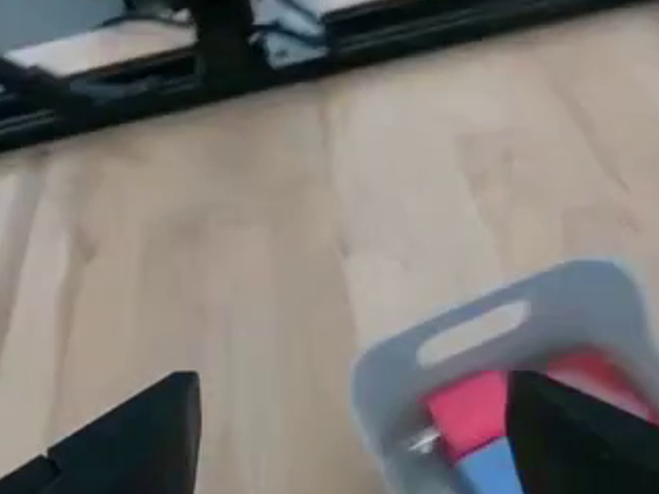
Query: Before grasping the bin at [594, 311], should you move the gripper right?
Result: Yes
Query: How far ahead of the fingertips, in the direction they point, is the bin at [594, 311], in cm? A rough figure will do. Reply in plain English.
Result: 19 cm forward.
